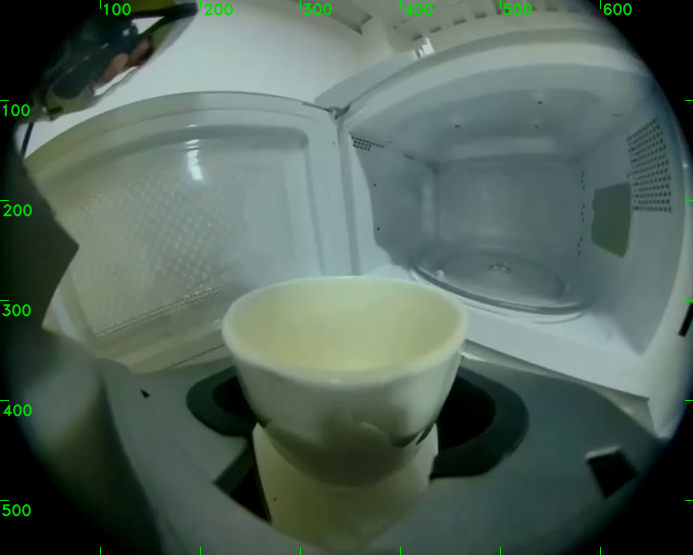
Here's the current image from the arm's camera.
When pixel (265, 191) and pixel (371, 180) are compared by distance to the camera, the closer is pixel (265, 191).
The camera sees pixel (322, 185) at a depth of 0.16 metres.
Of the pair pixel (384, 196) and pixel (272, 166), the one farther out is pixel (384, 196).
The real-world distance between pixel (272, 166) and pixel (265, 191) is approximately 0.03 metres.
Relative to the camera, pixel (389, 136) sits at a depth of 0.17 metres.
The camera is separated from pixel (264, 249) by 0.14 metres.
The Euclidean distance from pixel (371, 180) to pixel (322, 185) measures 0.07 metres.
